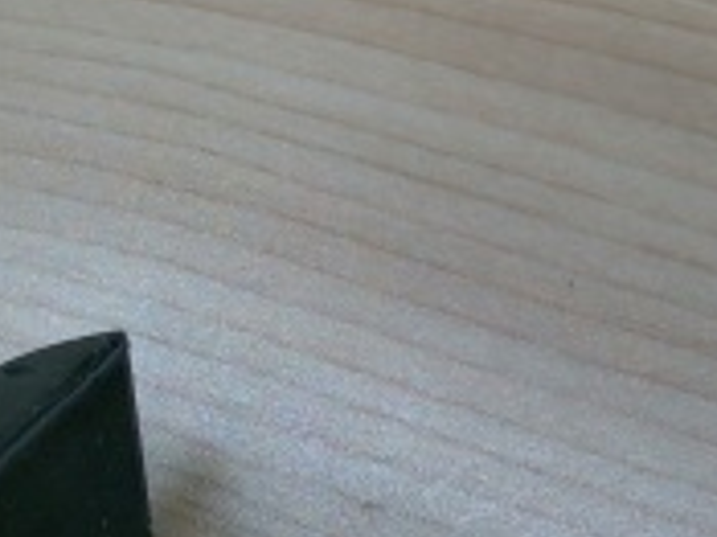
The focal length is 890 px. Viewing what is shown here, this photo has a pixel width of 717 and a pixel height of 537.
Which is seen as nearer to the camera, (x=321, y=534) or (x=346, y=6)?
(x=321, y=534)

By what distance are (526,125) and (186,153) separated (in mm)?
45

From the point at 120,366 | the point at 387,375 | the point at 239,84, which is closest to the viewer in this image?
the point at 120,366

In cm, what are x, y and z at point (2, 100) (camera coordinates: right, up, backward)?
(-4.8, 2.3, -13.2)

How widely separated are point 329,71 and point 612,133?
0.132 feet

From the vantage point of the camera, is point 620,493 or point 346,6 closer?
point 620,493

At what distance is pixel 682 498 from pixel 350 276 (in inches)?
1.86

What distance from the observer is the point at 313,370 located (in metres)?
0.106

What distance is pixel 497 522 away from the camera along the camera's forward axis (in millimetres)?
95

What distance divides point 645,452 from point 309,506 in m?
0.038

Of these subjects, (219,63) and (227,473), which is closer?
(227,473)

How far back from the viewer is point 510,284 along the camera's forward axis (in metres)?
0.108

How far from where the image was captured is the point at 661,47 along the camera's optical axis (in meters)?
0.122

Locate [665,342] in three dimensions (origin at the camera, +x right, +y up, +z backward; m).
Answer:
(0.036, -0.009, -0.101)

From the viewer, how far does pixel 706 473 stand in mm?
94

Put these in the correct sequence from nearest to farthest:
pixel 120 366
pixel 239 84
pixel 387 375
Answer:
pixel 120 366, pixel 387 375, pixel 239 84

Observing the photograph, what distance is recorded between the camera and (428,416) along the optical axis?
0.102m

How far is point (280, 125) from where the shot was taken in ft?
0.407

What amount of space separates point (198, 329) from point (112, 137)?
0.107ft

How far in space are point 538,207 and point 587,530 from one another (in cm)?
4.1

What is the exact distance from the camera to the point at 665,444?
0.096m

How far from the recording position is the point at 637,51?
0.122m

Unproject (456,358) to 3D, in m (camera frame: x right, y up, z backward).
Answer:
(0.012, -0.011, -0.104)
